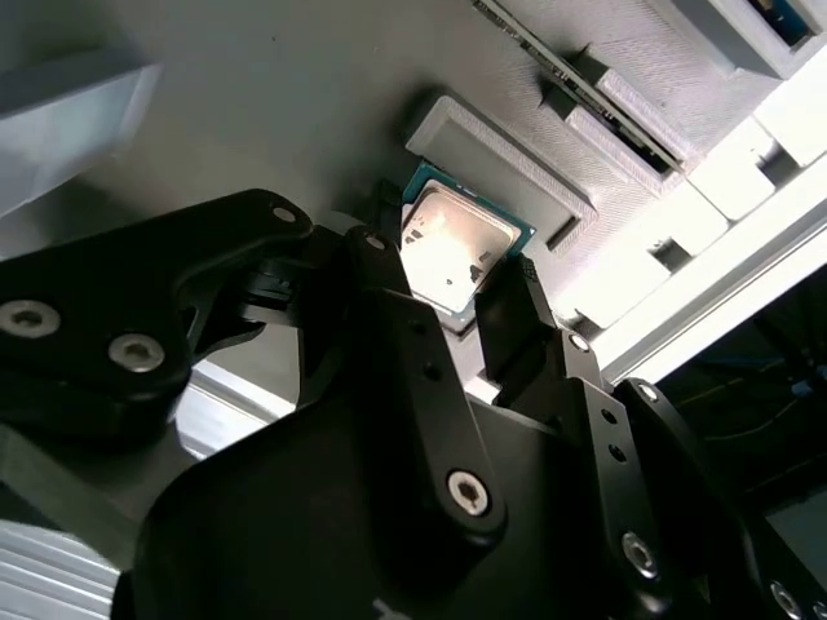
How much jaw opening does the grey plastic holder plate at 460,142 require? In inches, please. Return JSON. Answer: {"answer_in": 0.7}
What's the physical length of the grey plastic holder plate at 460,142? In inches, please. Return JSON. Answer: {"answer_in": 2.2}
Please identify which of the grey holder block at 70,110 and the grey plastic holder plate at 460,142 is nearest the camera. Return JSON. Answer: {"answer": "grey holder block"}
